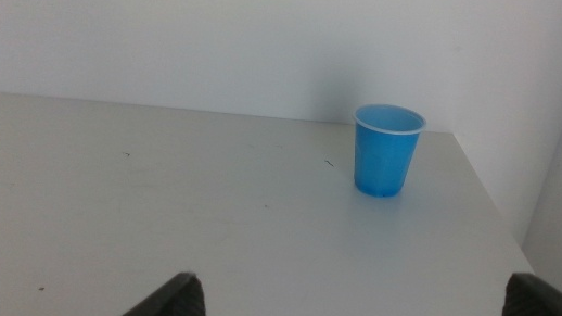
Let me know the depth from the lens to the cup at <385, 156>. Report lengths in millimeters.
Roughly 467 mm.
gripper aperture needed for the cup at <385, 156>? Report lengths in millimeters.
The cup at <385, 156>: about 55 mm.
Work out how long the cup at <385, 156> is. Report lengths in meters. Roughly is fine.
Roughly 0.09 m at its longest.
